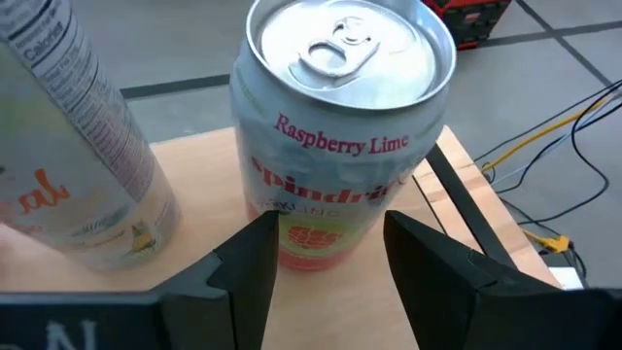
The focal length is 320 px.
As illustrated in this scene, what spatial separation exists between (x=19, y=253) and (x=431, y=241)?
0.193 meters

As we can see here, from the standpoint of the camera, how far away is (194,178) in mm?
189

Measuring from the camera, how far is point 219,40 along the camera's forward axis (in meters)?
1.758

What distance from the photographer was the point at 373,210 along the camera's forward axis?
0.371ft

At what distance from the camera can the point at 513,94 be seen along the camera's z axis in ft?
5.618

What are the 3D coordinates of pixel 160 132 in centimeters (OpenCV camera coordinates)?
(-64.6, -17.8, 136.9)

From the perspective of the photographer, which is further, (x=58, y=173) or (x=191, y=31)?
(x=191, y=31)

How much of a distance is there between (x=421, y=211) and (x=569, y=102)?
2.100 metres

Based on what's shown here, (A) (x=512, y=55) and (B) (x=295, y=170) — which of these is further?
(A) (x=512, y=55)

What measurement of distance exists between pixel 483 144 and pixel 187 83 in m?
1.467

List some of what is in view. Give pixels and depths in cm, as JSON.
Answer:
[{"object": "tall can", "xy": [78, 146], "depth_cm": 8.9}, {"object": "pink Raspberry Lime can", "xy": [341, 174], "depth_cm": 8.9}]

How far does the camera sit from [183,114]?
1.439m

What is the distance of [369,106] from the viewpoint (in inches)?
3.15

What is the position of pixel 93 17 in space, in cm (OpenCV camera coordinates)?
(-118.4, -85.4, 171.5)

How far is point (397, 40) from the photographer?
0.089 metres

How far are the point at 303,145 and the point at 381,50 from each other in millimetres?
34

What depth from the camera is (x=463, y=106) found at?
64.02 inches

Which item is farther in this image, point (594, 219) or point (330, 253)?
point (594, 219)
